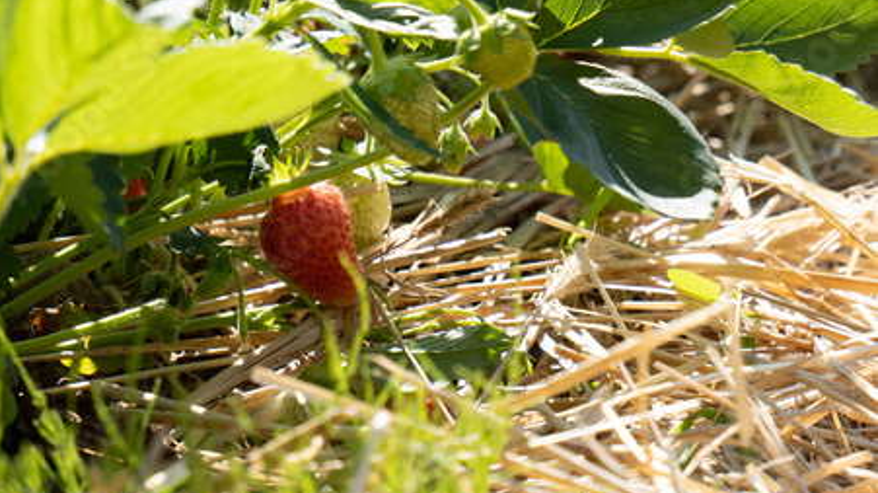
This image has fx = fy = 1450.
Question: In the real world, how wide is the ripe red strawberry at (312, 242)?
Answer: I'd say 2.7 cm.

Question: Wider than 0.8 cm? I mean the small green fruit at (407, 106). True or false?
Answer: True.

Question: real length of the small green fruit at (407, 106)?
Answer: Best guess, 2.8 cm.

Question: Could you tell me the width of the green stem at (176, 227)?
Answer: Around 0.3 cm, I'd say.

